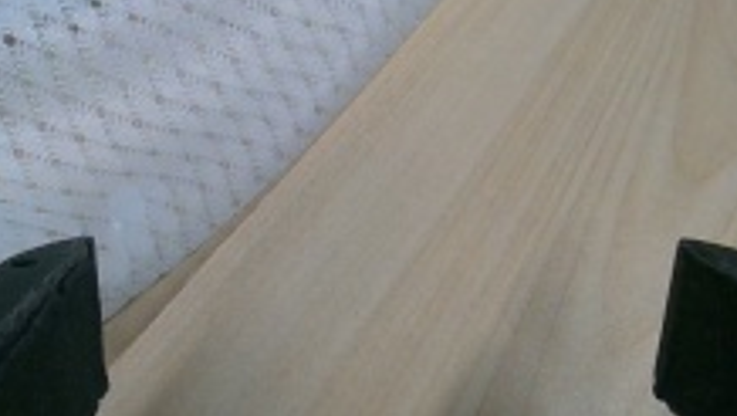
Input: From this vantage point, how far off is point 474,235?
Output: 14 centimetres
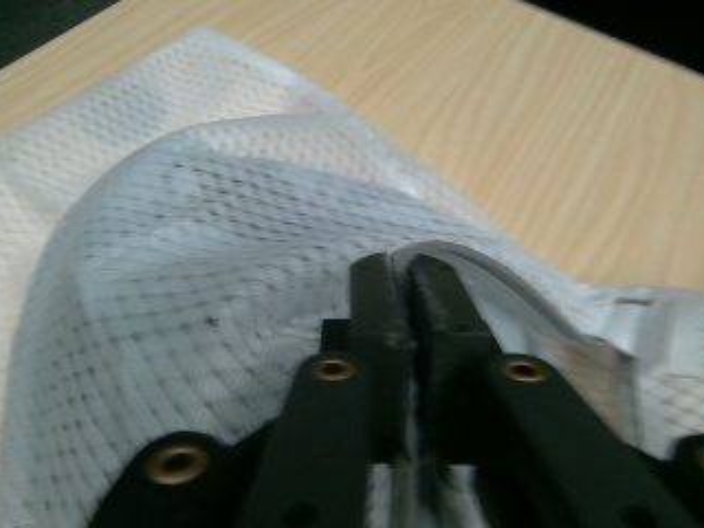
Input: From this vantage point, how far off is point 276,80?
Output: 25 centimetres
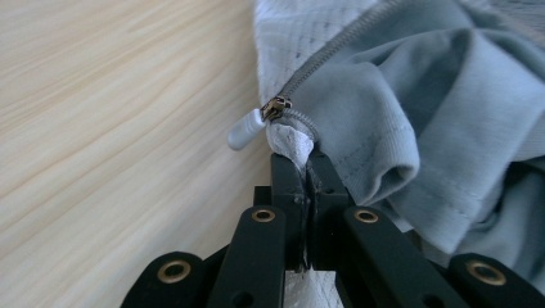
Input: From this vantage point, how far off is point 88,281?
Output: 12 centimetres
